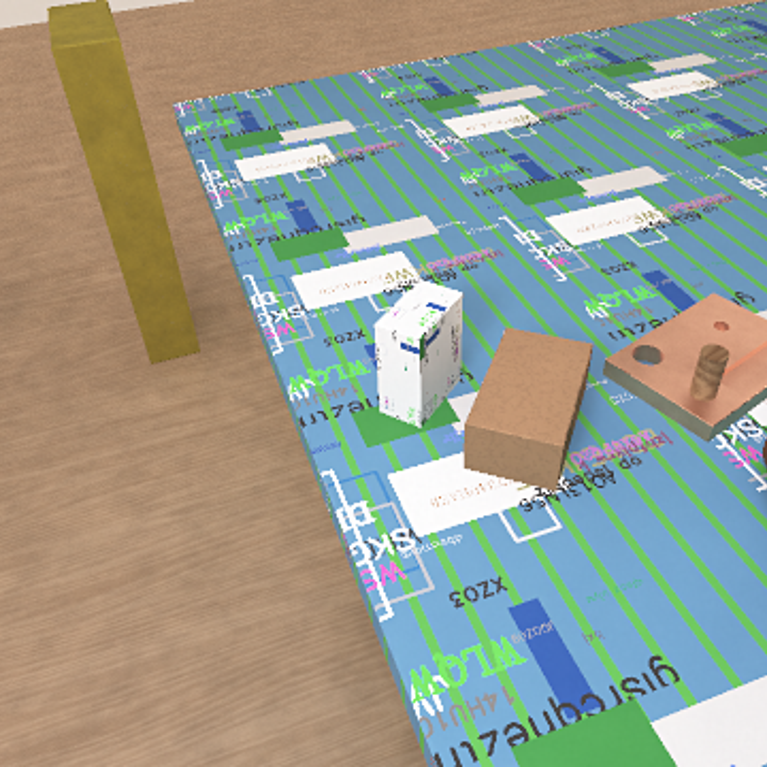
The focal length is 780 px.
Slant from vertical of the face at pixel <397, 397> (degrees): 0°
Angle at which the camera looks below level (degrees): 42°
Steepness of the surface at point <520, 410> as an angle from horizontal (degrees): 0°
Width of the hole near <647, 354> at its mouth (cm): 2.2 cm
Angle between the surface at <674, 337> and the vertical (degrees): 90°
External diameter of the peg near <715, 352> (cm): 1.7 cm
